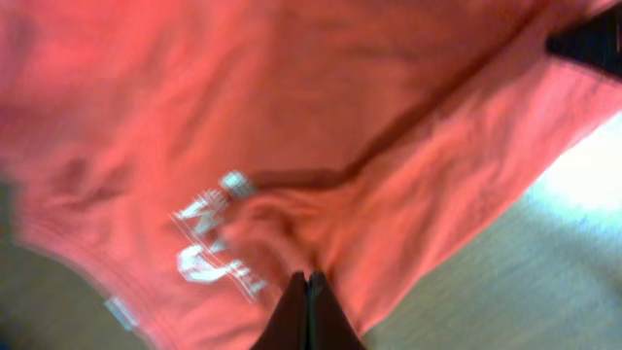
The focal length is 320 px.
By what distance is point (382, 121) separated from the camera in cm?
25.8

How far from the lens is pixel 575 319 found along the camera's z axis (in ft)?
0.941

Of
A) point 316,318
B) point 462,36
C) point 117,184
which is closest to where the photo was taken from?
point 316,318

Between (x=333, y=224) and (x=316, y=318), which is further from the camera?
(x=333, y=224)

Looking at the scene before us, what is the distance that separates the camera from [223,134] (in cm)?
26.3

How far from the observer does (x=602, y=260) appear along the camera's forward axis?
0.917 ft

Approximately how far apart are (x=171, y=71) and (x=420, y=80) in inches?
7.92

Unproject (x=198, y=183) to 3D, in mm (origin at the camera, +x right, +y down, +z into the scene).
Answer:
(-96, 6, 268)

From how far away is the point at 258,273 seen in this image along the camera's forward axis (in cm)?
26.8

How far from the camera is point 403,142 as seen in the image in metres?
0.256

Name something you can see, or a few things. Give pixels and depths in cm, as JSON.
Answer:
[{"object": "white lettering", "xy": [214, 248], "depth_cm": 26.8}, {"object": "shirt", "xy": [293, 116], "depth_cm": 26.0}]

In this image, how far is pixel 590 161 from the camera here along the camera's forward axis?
26.7cm

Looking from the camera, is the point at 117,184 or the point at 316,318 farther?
the point at 117,184

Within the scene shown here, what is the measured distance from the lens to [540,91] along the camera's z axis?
0.251 metres

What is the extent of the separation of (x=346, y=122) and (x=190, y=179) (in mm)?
140

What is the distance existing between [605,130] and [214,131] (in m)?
0.329

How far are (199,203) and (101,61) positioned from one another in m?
0.140

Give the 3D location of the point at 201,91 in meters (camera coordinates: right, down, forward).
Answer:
(-0.091, -0.069, 0.258)
